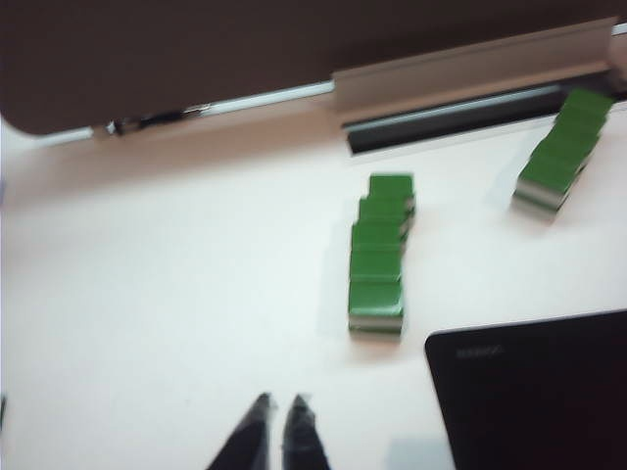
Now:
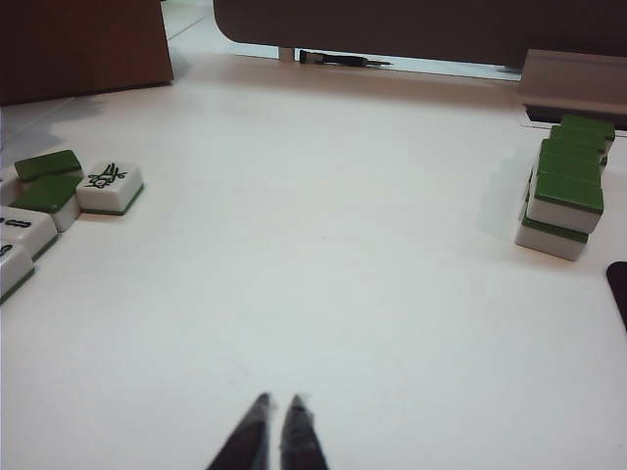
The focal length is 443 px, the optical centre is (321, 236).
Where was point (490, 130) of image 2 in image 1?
[317, 182]
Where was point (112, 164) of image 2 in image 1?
out of view
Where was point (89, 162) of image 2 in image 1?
out of view
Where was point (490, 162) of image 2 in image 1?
[321, 230]
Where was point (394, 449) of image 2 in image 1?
out of view
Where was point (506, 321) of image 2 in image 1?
[349, 445]
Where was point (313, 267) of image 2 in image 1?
[183, 448]
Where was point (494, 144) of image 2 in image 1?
[322, 201]
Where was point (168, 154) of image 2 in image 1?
[14, 342]
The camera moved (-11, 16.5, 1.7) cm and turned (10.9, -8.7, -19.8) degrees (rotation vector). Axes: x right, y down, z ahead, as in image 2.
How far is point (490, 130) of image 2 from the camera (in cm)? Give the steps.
Same point in image 1: (317, 182)
Lens distortion: small
Without the rotation = (317, 182) rotated by (-10.9, 8.7, 19.8) degrees = (388, 278)
Parallax in y = 278 − 130 = 148 px
Pixels from centre = 278 − 236 = 42 px
Depth = (focal length × move down − pixels from centre × move ahead) / parallax = (443 × 16.5 − 42 × 1.7) / 148 = (7309.5 − 71.4) / 148 = 7238.1 / 148 = 48.9 cm
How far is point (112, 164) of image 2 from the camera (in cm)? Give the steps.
Same point in image 1: out of view, so can't triangulate
Depth by eye ≈ 36.0 cm
